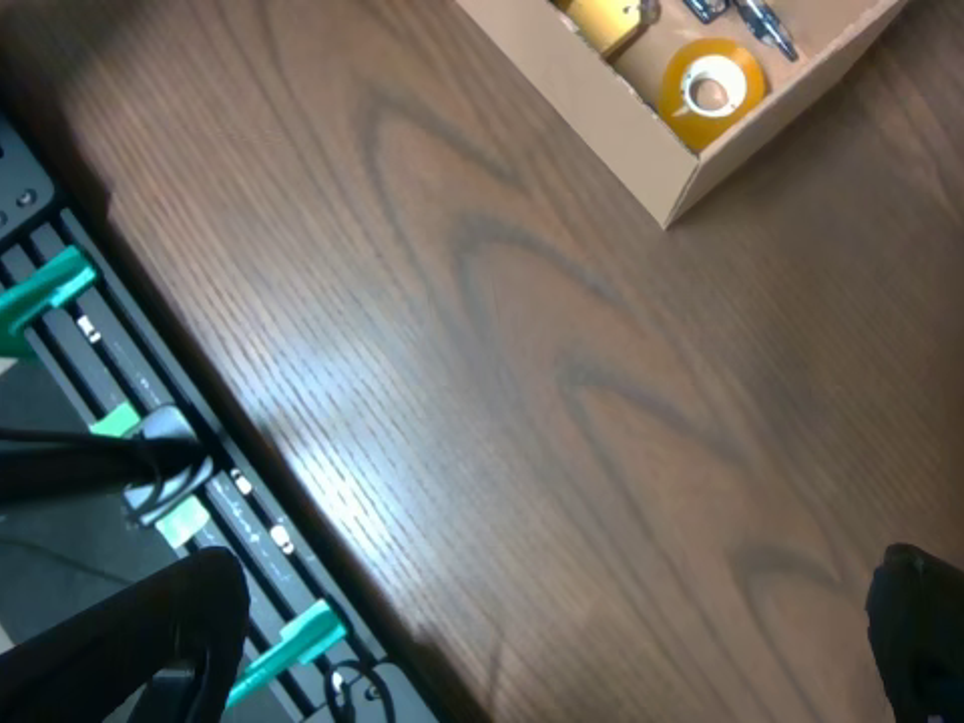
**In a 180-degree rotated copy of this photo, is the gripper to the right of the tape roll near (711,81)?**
yes

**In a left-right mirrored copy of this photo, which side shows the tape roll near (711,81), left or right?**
left

